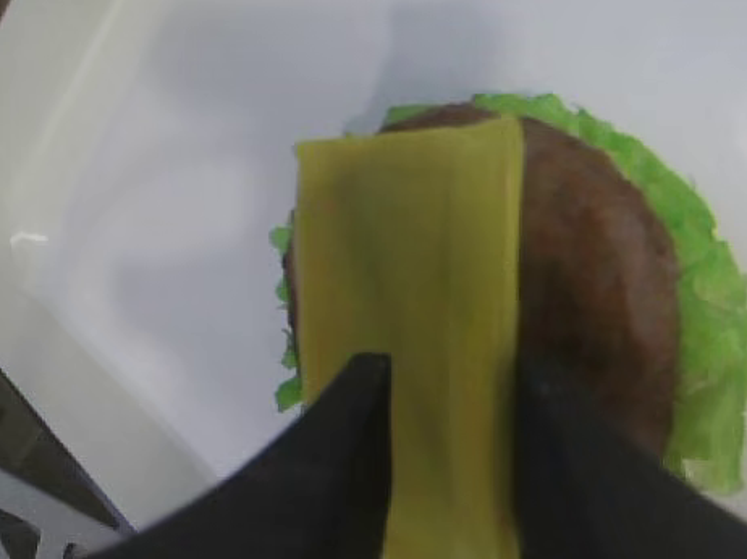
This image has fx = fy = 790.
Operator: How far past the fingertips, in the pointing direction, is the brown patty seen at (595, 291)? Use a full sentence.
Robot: The remaining forward travel before the fingers are even with the brown patty seen at (595, 291) is 3.3 cm.
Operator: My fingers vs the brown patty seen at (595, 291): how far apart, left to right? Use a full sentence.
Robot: The left/right gap between the gripper fingers and the brown patty seen at (595, 291) measures 2.8 cm to the right.
